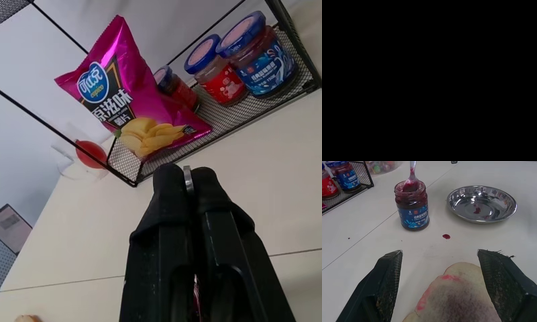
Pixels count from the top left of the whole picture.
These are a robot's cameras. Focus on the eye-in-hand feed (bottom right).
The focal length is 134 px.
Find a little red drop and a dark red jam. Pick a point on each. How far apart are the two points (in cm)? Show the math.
Little red drop: pixel (446, 236), depth ≈ 25.2 cm
Dark red jam: pixel (411, 206), depth ≈ 22.3 cm
Gap in the image plane ≈ 7.9 cm
Depth gap = 25.2 - 22.3 = 2.9 cm
Total distance = √(gap in the image plane² + depth gap²) = √(7.9² + 2.9²) = 8.4 cm
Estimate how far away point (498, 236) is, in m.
0.242
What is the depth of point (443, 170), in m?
0.480
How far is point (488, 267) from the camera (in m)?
0.087
